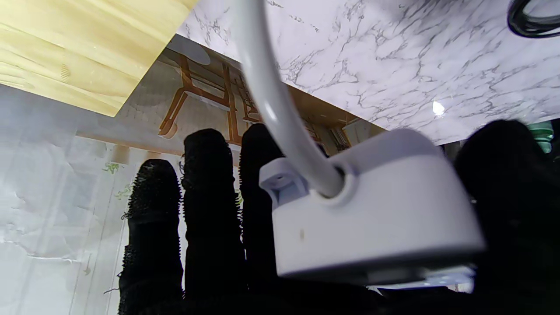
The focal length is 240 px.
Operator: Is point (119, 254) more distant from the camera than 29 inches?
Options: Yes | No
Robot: No
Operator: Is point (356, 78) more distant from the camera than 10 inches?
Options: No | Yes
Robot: Yes
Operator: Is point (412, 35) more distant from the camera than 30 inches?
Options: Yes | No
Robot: No
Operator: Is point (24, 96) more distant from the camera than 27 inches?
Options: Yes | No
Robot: No
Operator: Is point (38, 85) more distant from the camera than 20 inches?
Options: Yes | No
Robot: No
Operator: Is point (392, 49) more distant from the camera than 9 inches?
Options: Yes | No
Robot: Yes
